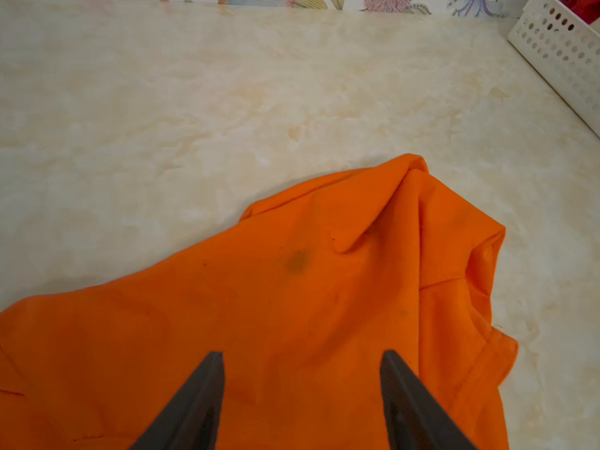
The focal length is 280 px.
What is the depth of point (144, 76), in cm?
32.3
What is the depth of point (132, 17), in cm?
36.9
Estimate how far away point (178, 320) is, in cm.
18.7
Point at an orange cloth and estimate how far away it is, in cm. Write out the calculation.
Position in the image: (350, 268)
Opposite edges: (6, 309), (490, 309)
Size in the image = 490 - 6 = 484 px
Actual size ≈ 33.5 cm
Depth = focal length × actual size / size in the image = 280 × 33.5 / 484 = 19.4 cm
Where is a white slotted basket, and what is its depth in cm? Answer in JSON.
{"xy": [565, 59], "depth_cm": 43.7}
